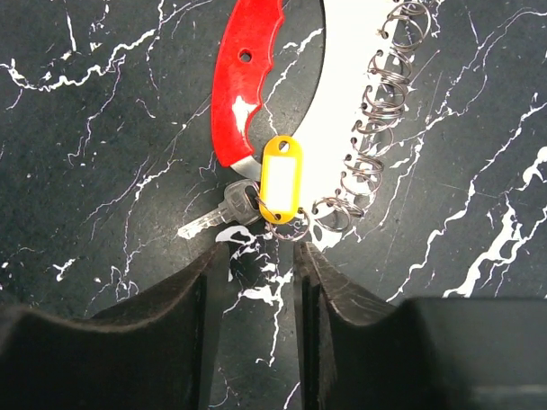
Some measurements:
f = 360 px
The 3D distance between the white plate @ [351, 59] and the yellow tag @ [280, 179] comes to 78 millimeters.
The silvery key @ [216, 218] has a depth from the camera of 202 millimeters.
Measured from the camera, the white plate @ [351, 59] is 195 millimeters away.
The silvery key @ [216, 218] lies at a distance from the point at [265, 221] of about 28 millimeters.
